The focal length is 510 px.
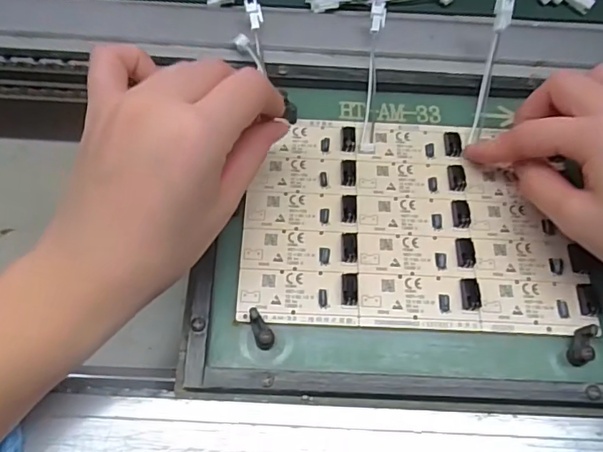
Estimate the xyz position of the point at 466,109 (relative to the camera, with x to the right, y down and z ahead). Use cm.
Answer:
(10.4, -7.4, 32.6)

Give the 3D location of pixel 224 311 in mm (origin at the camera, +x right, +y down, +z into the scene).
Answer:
(-41, 45, 274)

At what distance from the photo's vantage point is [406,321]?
0.904 ft

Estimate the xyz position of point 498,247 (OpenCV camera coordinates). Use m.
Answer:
(0.112, 0.012, 0.295)

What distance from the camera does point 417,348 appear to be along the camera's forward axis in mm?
271

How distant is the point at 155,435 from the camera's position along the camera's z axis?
0.238m

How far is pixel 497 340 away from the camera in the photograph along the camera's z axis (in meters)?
0.274

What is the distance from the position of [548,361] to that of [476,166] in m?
0.117

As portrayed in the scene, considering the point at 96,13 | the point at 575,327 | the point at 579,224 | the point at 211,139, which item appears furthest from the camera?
the point at 96,13

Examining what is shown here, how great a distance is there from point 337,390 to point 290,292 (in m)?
0.057

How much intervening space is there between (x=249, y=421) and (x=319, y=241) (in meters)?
0.102

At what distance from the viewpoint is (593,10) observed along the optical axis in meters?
0.369

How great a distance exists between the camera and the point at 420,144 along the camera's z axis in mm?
321

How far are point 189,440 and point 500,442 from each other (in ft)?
0.477

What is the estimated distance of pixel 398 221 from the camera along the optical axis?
0.299 m

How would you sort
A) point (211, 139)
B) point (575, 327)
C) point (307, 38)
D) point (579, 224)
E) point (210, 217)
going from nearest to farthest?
1. point (211, 139)
2. point (210, 217)
3. point (579, 224)
4. point (575, 327)
5. point (307, 38)

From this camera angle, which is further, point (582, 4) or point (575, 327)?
point (582, 4)

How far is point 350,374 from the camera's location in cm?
25.3

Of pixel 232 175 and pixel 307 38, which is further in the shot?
pixel 307 38

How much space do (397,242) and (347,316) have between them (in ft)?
0.172

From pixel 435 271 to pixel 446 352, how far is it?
1.72 inches

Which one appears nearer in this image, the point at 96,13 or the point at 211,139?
the point at 211,139

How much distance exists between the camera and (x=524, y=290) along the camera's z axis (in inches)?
11.26
